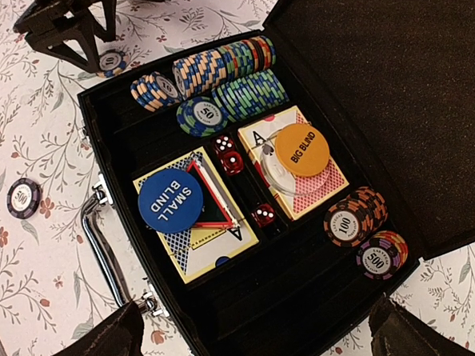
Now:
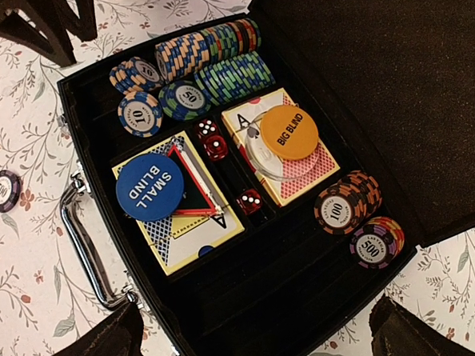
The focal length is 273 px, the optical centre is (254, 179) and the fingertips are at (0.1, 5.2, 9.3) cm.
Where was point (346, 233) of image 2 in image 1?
[353, 245]
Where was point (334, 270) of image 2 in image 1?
[341, 280]
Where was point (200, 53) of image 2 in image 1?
[217, 70]
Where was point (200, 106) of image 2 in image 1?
[217, 123]
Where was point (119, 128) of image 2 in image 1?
[139, 142]
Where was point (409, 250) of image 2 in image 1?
[412, 262]
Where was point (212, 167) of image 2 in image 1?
[228, 181]
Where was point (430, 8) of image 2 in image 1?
[438, 32]
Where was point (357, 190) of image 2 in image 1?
[365, 205]
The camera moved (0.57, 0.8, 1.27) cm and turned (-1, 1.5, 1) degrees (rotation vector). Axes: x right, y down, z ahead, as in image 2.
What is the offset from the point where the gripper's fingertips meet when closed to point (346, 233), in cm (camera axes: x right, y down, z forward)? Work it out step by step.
Same point in image 1: (353, 245)
Lens distortion: small
Corrected for the turn = (353, 245) rotated by (1, -1.5, -1) degrees = (346, 238)
Shift in y = 238 - 233 = 5 px, too small to triangulate
Estimated depth ≈ 20.9 cm
Right of the camera ≈ 7.4 cm
Down from the camera ≈ 4.3 cm
From the fingertips = (right, down, depth) - fingertips = (7.4, 4.3, 20.9) - (0.1, 5.2, 9.3) = (7.3, -0.9, 11.6) cm
Would the fingertips close on that exact spot? no
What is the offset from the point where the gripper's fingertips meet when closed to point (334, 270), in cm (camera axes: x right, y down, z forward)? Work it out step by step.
Same point in image 1: (341, 280)
Lens distortion: too large to triangulate
Estimated depth ≈ 21.1 cm
Right of the camera ≈ 6.6 cm
Down from the camera ≈ 7.4 cm
From the fingertips = (right, down, depth) - fingertips = (6.6, 7.4, 21.1) - (0.1, 5.2, 9.3) = (6.5, 2.2, 11.8) cm
Would the fingertips close on that exact spot? no
